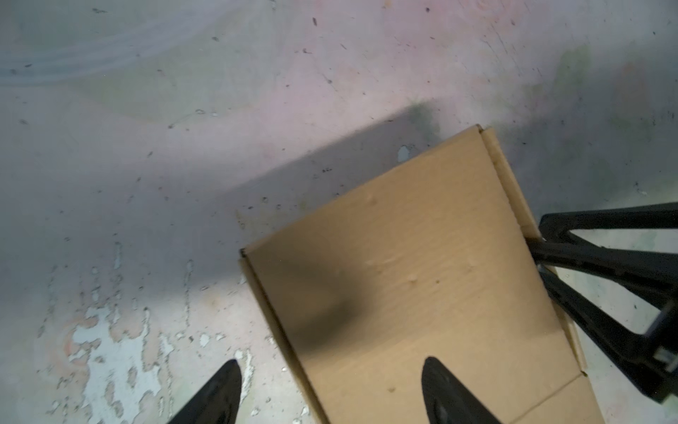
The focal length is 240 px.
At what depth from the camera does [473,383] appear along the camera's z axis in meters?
0.125

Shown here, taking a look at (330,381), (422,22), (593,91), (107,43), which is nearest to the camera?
(330,381)

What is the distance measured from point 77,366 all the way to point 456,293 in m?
0.245

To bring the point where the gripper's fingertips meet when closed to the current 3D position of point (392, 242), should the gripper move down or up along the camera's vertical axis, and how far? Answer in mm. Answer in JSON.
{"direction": "up", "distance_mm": 45}

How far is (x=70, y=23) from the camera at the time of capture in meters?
0.156

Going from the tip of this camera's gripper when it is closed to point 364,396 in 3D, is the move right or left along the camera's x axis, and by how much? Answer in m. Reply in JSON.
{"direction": "right", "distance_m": 0.018}

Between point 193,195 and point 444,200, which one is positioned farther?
point 193,195

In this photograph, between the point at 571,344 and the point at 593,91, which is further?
the point at 593,91

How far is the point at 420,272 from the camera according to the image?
4.88 inches

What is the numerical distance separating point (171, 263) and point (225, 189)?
0.060m

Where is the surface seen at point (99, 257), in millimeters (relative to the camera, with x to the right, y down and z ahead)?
(-155, 16, 160)

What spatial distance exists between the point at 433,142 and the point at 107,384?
0.286 m

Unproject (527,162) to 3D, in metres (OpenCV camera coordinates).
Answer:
(0.166, -0.055, 0.200)

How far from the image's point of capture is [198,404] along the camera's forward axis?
70 mm

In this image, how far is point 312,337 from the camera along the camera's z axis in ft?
0.380

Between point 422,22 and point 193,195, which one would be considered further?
point 422,22

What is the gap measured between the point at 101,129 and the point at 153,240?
0.077 meters

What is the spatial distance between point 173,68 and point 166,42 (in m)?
0.017

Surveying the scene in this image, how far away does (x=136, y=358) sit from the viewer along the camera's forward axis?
0.163 metres

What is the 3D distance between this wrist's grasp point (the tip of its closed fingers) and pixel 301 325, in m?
0.026

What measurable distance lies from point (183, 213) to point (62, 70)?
0.113 m

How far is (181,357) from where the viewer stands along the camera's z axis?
167 millimetres

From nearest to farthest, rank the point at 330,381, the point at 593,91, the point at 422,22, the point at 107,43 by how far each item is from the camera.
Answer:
the point at 330,381
the point at 107,43
the point at 422,22
the point at 593,91

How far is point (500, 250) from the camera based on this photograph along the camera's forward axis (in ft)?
0.426

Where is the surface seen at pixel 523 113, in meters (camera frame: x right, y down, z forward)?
(0.162, -0.092, 0.199)

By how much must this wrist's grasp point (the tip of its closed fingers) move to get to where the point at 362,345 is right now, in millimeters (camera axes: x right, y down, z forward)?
(17, 2, 25)

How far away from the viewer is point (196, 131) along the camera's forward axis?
16.6cm
